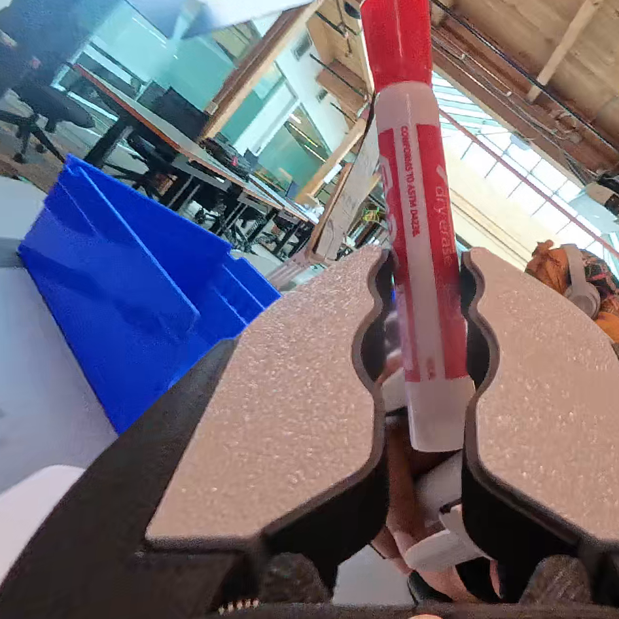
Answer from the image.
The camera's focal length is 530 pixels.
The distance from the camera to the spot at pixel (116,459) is 0.082 m.
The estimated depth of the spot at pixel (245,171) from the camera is 4.993 m.
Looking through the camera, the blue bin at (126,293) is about 0.435 m away.
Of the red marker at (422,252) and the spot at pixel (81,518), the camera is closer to the spot at pixel (81,518).
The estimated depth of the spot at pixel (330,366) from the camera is 0.091 m.
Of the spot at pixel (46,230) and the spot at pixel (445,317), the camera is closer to the spot at pixel (445,317).
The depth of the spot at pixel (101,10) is 5.341 m.
